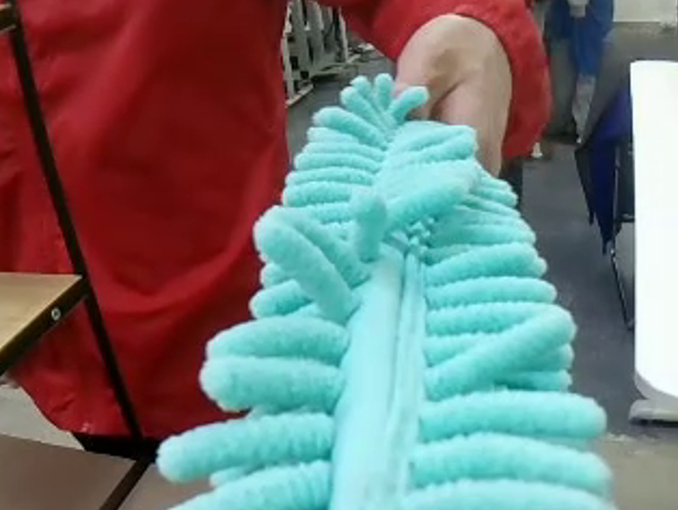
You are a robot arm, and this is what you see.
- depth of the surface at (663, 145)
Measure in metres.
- 1.049 m.
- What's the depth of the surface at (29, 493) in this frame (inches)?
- 21.7 in.
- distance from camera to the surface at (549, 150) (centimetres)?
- 355.0 cm.
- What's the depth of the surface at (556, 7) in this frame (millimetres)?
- 3221 mm.
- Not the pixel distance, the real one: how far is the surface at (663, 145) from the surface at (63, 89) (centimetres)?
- 81.9 cm.
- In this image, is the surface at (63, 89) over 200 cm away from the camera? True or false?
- False.
